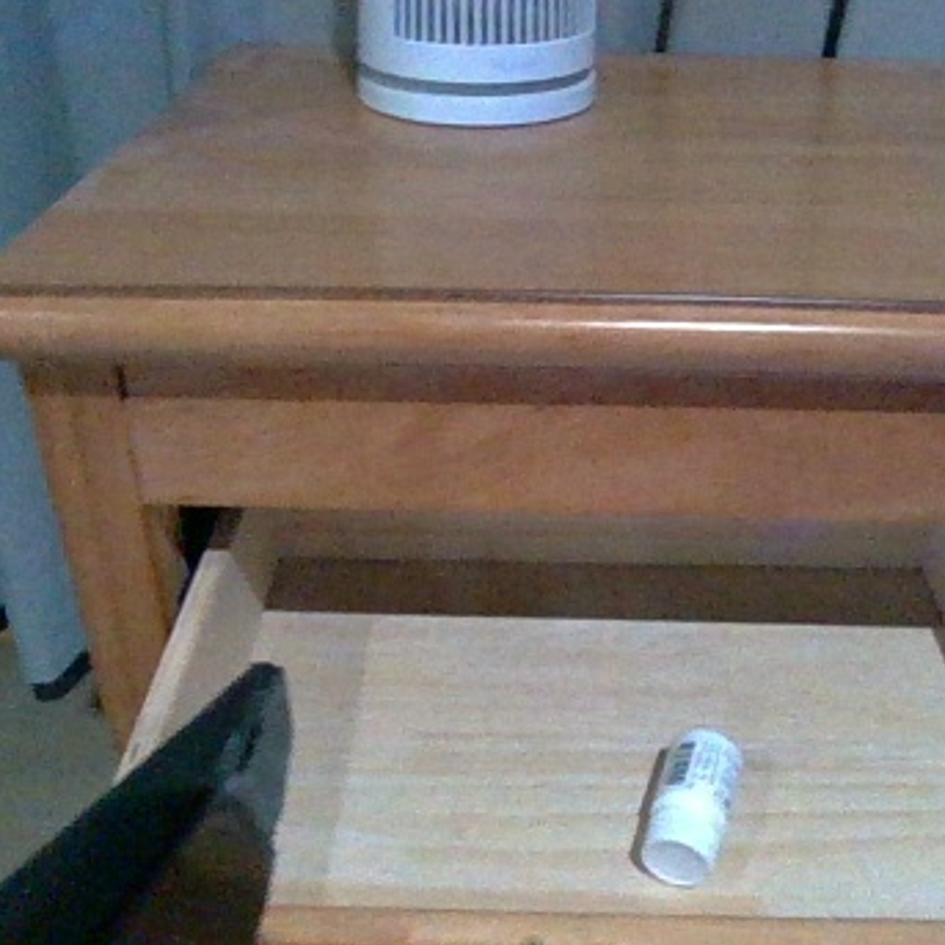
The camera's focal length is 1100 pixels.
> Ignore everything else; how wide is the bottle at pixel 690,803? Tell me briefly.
I'd estimate 1.1 inches.
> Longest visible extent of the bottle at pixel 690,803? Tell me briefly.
2.4 inches, roughly.
